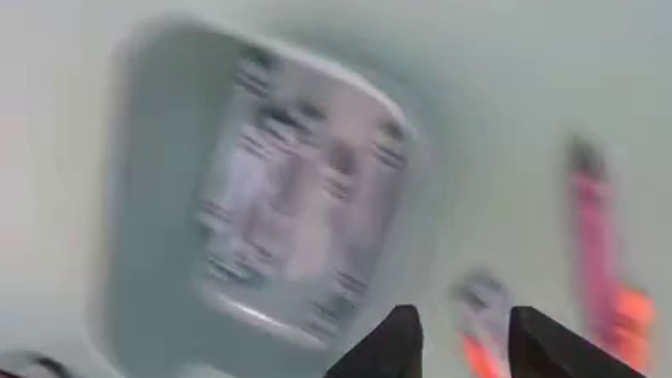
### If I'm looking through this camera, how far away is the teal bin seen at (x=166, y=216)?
Roughly 296mm

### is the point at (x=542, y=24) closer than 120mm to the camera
No

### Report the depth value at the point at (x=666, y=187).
Roughly 203mm

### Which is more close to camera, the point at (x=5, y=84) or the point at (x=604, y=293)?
The point at (x=604, y=293)

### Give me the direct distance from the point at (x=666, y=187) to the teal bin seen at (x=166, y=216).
Roughly 234mm

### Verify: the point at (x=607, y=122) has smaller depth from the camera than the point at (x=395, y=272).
Yes

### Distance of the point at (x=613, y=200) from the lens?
Roughly 212mm

